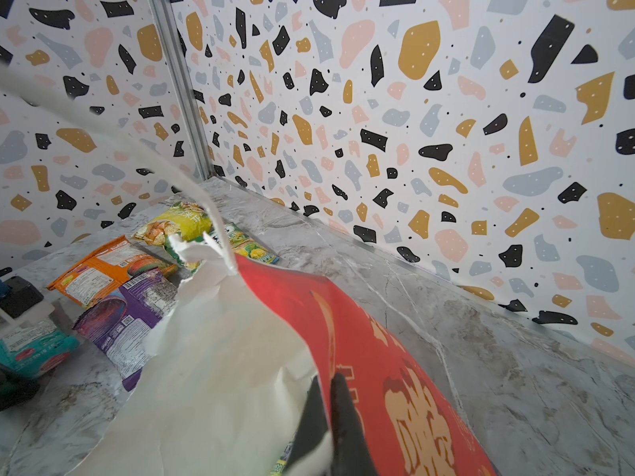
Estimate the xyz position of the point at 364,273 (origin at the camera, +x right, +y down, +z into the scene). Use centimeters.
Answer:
(9.0, 6.3, 49.7)

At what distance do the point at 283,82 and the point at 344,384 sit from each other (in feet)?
1.790

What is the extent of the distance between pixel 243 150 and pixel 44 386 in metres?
0.537

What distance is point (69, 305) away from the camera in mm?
461

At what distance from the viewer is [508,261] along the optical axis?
420 millimetres

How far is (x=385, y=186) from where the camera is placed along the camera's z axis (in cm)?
49.3

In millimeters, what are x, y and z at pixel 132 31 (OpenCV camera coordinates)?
(-393, -410, 584)

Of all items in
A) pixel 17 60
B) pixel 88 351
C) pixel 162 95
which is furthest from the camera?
pixel 162 95

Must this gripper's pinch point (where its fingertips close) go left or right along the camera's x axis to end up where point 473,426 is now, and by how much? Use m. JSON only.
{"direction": "right", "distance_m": 0.183}

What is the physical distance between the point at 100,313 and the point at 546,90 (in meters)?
0.644

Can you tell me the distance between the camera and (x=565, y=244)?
1.182ft

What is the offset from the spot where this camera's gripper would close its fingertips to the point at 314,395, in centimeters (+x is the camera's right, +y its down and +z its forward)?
(-0.6, -0.6, -1.4)

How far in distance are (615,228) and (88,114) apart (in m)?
0.923

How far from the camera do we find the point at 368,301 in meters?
0.449

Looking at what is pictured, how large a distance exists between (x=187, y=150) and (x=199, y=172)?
6.3cm

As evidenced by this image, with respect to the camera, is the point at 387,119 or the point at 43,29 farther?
the point at 43,29

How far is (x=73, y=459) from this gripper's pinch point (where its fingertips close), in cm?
38.5

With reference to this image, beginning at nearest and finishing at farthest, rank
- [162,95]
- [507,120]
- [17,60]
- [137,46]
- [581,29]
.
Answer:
[581,29] < [507,120] < [17,60] < [137,46] < [162,95]

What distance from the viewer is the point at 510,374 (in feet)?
1.163

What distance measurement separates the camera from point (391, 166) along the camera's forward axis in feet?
1.534

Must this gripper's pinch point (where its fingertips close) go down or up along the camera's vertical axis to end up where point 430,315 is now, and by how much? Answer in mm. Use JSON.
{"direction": "down", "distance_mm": 68}

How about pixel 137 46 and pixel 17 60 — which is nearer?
pixel 17 60

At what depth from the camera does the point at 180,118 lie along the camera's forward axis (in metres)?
0.718

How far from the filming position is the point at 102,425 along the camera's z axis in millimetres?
328

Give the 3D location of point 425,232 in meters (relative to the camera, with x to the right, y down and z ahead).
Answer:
(0.202, -0.010, 0.489)

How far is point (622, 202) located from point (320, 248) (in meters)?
0.441

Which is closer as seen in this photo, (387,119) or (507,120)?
(507,120)
